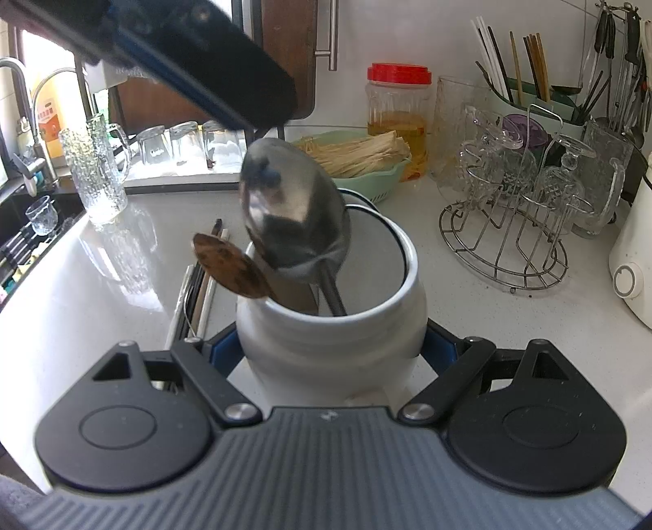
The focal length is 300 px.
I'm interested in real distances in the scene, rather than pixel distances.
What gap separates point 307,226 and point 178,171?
43.8cm

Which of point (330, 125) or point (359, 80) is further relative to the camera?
point (330, 125)

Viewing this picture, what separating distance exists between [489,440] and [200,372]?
69 millimetres

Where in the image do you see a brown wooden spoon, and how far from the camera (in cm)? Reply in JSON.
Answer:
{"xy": [228, 265], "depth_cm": 8.4}

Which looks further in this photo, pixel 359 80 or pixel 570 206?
pixel 359 80

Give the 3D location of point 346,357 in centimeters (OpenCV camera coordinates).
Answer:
(0.5, 3.2, 8.6)

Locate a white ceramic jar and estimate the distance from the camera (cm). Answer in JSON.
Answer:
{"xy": [334, 347], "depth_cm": 8.4}

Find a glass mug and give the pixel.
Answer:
[98,171]

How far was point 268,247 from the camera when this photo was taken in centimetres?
8.6

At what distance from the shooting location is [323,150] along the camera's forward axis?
34.6 cm

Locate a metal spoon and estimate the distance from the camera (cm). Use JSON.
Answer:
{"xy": [294, 212], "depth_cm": 8.6}

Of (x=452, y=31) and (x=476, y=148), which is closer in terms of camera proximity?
(x=476, y=148)

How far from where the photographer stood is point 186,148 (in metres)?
0.42

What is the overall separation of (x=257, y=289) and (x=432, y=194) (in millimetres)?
354

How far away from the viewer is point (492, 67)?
301mm

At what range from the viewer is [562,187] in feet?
0.85

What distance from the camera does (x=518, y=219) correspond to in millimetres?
338

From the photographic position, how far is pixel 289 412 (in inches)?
2.15

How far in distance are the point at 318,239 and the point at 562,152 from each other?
33.6cm

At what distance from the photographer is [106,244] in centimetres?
31.9

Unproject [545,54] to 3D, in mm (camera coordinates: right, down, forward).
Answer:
(354, -323, 321)
